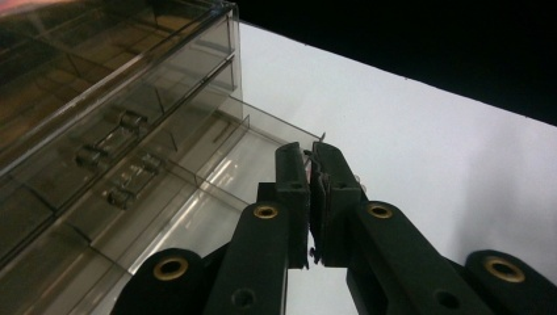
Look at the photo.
Prompt: What is the direct line distance between the pulled-out drawer @ 217,163 and the spot at 363,175?
Response: 120 millimetres.

Prompt: The pulled-out drawer @ 217,163 nearer to the lens than the spot at 199,89? Reply YES or NO.
Response: NO.

Prompt: I'd like the distance from the camera to the spot at 402,113.
Response: 285 millimetres.

Prompt: How big is the depth gap between the spot at 50,253 and the spot at 348,246?
Response: 49 millimetres.

Prompt: Looking at this photo, is the spot at 363,175 farther from the camera than the spot at 317,63? Reply YES or NO.
Response: NO.

Prompt: What depth would a depth sensor at the camera report for the spot at 381,208?
Response: 77 millimetres.

